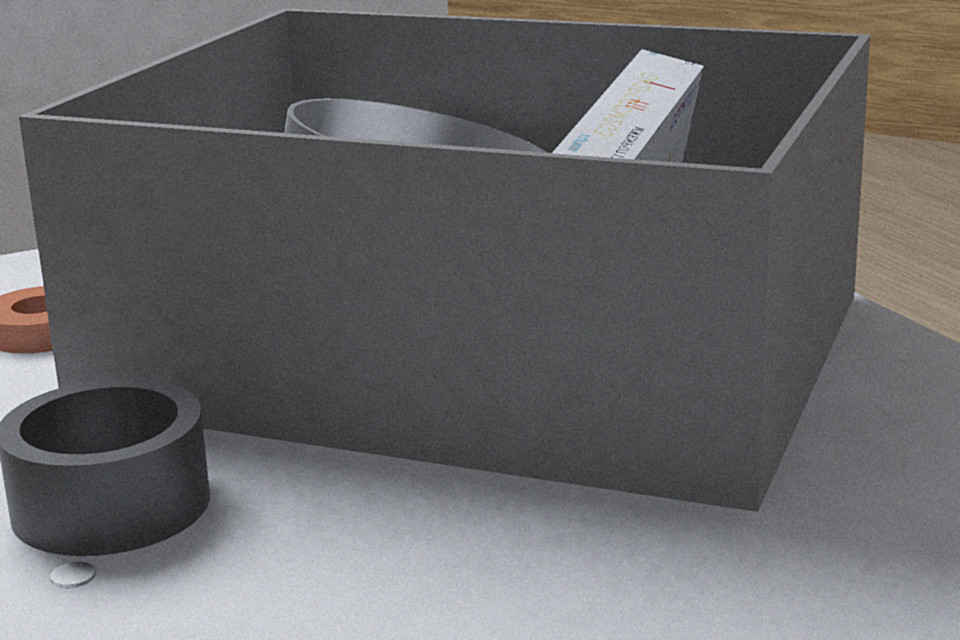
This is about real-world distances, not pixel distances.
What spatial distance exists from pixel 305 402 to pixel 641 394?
18.6 cm

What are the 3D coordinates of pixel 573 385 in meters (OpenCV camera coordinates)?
(0.046, 0.032, 0.773)

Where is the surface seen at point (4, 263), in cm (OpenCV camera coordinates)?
(-34.1, -4.1, 113.2)

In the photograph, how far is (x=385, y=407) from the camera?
81.8cm

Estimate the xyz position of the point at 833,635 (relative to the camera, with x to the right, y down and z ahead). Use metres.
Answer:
(0.148, 0.132, 0.662)

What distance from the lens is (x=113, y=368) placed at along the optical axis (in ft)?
2.871

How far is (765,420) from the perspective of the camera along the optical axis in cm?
75.3

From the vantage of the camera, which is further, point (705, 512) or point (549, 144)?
point (549, 144)

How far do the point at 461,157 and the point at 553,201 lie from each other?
0.049m

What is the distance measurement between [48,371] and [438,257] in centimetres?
30.1

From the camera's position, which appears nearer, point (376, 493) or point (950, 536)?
point (950, 536)

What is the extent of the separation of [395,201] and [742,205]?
0.563ft

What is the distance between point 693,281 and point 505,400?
120 mm

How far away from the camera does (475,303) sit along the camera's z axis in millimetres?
777

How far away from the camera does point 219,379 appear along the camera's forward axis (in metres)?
0.851

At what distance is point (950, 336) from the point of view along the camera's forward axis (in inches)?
111.38

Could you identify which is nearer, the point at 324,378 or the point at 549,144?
the point at 324,378

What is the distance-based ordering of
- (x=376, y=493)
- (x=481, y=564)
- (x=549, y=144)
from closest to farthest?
1. (x=481, y=564)
2. (x=376, y=493)
3. (x=549, y=144)

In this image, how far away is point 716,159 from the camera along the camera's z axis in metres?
1.014

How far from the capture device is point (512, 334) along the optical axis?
2.544ft

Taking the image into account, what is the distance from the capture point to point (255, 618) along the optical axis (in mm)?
689

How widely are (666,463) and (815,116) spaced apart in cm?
19.1

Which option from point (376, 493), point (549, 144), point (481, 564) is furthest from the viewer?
point (549, 144)
